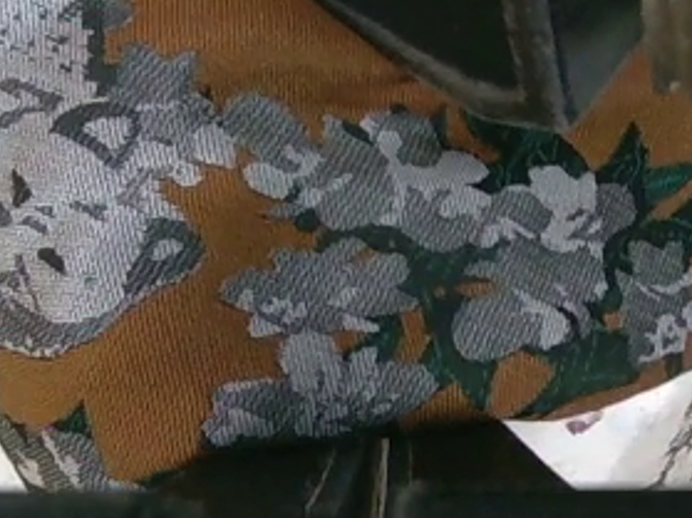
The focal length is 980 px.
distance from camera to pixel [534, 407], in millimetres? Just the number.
101
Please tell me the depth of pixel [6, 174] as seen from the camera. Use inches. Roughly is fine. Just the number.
4
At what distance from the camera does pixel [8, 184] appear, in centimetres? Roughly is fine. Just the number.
9
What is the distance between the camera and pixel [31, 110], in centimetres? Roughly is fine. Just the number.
9
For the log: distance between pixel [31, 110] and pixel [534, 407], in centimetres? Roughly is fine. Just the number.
6
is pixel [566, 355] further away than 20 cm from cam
no
